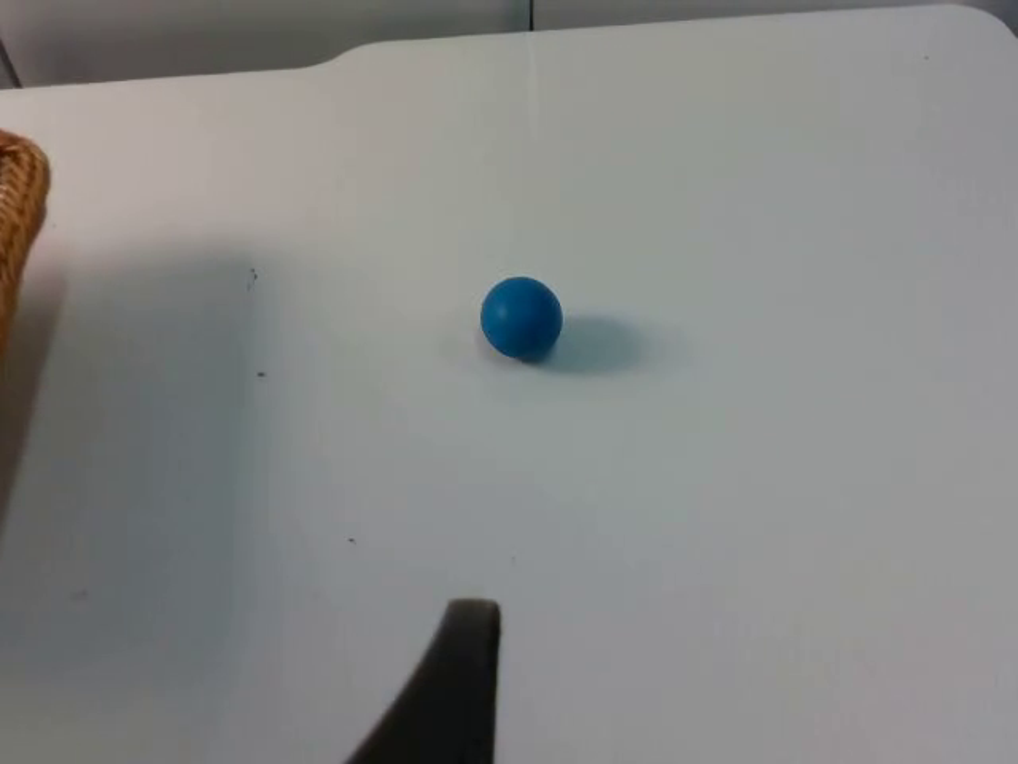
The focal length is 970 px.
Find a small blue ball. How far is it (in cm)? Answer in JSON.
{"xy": [520, 315], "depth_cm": 49.6}
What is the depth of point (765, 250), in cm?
57.7
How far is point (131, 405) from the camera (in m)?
0.51
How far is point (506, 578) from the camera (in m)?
0.44
